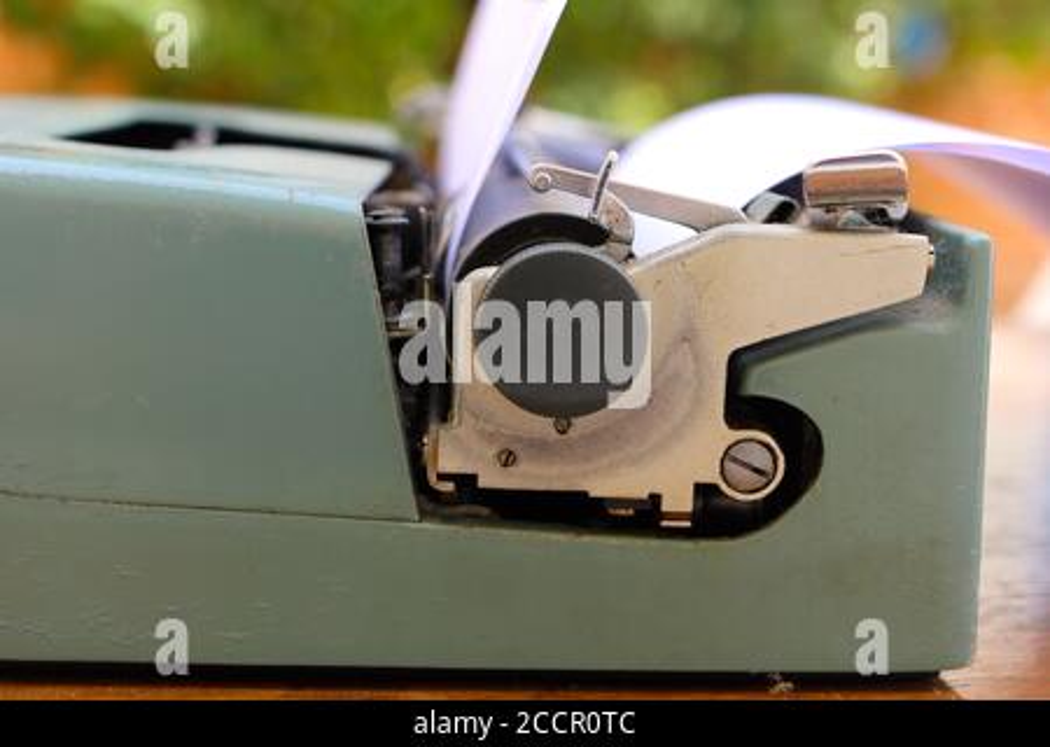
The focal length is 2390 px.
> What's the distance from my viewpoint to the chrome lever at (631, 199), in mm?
That's 508 mm.
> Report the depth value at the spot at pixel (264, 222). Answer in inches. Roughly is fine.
About 19 in from the camera.
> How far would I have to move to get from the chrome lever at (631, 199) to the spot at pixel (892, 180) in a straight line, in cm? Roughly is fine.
Around 6 cm, point to point.
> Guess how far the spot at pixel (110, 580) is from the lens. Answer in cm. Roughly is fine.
Depth: 49 cm.
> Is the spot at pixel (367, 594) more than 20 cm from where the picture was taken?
yes
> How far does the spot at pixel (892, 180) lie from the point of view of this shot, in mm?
The spot at pixel (892, 180) sits about 476 mm away.
